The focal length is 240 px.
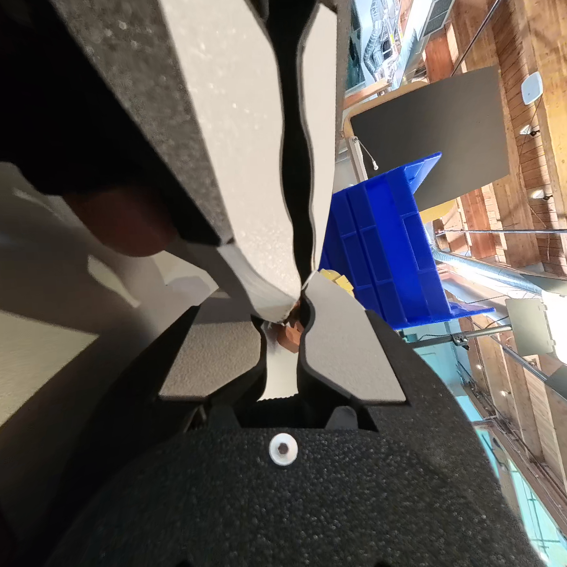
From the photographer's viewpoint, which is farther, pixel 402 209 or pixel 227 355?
pixel 402 209

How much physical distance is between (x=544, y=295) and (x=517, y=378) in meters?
6.151

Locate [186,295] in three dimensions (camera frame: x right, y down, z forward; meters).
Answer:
(-0.056, 0.007, 0.137)

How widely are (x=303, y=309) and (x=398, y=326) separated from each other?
0.255m

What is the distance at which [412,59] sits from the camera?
4.248 metres

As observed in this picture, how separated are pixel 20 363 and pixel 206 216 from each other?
0.248 ft

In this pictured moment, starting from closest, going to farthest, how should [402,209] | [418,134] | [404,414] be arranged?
[404,414], [402,209], [418,134]

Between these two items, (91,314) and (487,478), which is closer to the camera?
(487,478)

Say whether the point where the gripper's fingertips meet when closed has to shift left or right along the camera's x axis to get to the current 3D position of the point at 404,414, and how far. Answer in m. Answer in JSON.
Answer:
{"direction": "right", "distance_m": 0.031}

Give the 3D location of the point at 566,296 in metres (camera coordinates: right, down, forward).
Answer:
(0.671, 0.031, 0.564)

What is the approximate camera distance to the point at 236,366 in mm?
71

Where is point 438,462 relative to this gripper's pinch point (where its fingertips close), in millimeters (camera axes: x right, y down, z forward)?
(35, 48, -92)

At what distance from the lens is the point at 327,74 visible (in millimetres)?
71

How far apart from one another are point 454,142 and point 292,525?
843 mm

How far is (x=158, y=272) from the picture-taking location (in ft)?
0.404

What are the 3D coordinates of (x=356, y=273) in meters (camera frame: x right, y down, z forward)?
(0.101, -0.014, 0.327)

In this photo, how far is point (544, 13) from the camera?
2.326 meters

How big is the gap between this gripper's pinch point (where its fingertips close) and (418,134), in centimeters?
68.8

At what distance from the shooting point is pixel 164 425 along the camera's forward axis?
57 mm

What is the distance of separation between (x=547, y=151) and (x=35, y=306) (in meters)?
4.175

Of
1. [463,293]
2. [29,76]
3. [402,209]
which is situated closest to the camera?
[29,76]

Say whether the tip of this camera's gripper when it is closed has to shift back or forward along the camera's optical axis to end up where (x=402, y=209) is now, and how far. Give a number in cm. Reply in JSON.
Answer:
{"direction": "forward", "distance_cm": 16.3}

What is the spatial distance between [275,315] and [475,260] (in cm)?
538.5

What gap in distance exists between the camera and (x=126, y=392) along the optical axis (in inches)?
2.50

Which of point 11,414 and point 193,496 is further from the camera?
point 11,414

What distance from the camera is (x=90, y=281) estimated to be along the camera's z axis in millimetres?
92

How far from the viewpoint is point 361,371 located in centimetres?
7.1
